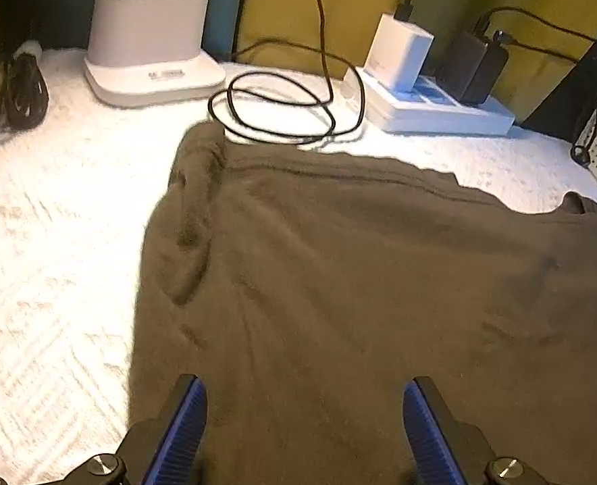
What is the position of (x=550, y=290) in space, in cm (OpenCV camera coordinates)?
(15.6, 2.7, 22.2)

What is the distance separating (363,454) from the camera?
0.133 metres

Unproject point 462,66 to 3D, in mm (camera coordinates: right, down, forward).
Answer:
(151, -167, 341)

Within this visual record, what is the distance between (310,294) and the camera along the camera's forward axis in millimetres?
176

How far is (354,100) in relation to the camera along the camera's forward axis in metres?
0.342

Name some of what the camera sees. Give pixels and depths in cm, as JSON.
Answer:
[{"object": "power strip", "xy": [434, 107], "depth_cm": 33.1}, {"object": "brown garment", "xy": [377, 273], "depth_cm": 20.0}, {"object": "white bedspread", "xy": [26, 307], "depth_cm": 14.3}]

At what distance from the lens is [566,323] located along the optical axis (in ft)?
0.672

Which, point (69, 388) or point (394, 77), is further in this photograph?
point (394, 77)

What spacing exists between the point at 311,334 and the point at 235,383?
0.124 feet

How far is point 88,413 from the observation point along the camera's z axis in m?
0.124

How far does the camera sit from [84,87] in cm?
26.6

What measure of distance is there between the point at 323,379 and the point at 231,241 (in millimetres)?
75

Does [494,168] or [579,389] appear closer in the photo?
[579,389]

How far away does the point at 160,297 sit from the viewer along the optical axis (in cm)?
15.7

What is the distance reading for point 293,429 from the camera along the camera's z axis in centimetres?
13.4

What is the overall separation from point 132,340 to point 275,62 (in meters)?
0.300

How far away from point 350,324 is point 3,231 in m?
0.170
